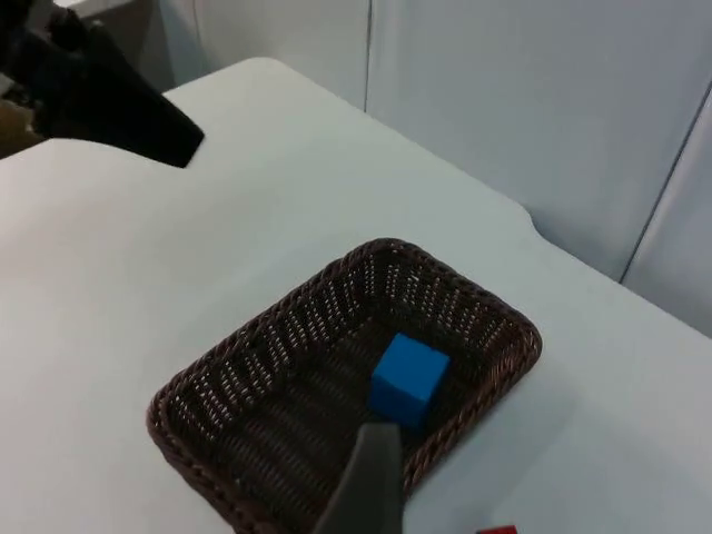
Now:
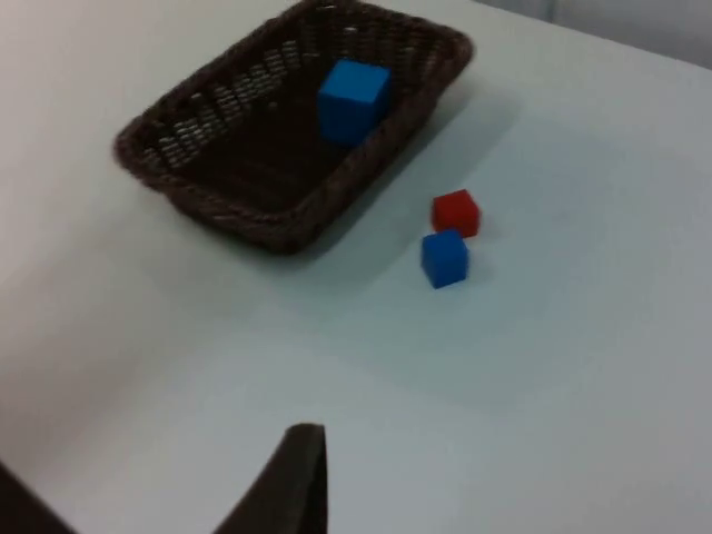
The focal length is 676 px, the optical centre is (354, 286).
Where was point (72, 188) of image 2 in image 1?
[102, 416]
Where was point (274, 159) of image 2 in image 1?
[314, 423]
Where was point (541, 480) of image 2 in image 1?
out of view
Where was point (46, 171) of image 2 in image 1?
[79, 387]
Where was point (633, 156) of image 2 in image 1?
[695, 494]
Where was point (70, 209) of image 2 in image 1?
[95, 446]
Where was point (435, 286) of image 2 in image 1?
out of view
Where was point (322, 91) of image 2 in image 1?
[376, 372]
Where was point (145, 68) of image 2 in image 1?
[201, 264]
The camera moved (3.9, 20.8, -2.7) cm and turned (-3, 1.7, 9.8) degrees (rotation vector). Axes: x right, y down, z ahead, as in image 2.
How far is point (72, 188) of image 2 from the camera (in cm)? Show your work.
In image 1: (102, 416)
Lens distortion: small
Without the rotation = (102, 416) rotated by (3, -1.7, -9.8) degrees = (105, 424)
Shift in y = 424 - 188 = 236 px
Pixels from centre = 424 - 286 = 138 px
Depth = (focal length · move down - pixels from centre · move ahead) / shift = (676 · 20.8 - 138 · (-2.7)) / 236 = (14060.8 - (-372.6)) / 236 = 14433.4 / 236 = 61.2 cm
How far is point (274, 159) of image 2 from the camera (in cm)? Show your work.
In image 1: (314, 423)
Lens distortion: small
Without the rotation = (314, 423) rotated by (3, -1.7, -9.8) degrees = (315, 393)
Shift in y = 393 - 159 = 234 px
Pixels from centre = 393 - 286 = 107 px
Depth = (focal length · move down - pixels from centre · move ahead) / shift = (676 · 20.8 - 107 · (-2.7)) / 234 = (14060.8 - (-288.9)) / 234 = 14349.7 / 234 = 61.3 cm
